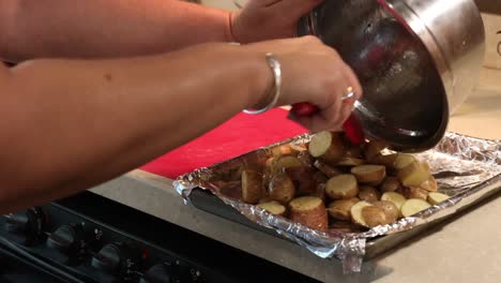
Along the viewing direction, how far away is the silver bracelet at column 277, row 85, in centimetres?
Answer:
~115.1 cm
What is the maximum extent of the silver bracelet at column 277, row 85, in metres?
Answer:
~0.053 m
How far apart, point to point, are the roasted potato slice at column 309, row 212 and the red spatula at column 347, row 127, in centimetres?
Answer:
~12.2 cm
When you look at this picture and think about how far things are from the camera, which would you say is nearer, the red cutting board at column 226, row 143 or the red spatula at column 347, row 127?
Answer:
the red spatula
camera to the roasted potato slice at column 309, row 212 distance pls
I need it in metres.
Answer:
~1.324 m
